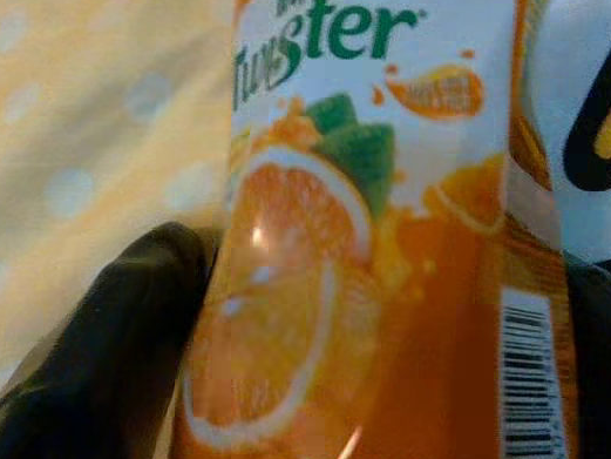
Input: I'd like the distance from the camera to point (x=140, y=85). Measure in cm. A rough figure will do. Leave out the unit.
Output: 11
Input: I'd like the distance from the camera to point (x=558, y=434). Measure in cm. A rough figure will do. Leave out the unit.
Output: 7
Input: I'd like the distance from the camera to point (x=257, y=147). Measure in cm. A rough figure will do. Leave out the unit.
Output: 7
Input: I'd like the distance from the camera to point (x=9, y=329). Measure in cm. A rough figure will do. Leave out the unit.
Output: 11
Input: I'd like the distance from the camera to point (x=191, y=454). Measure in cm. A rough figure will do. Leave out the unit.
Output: 7
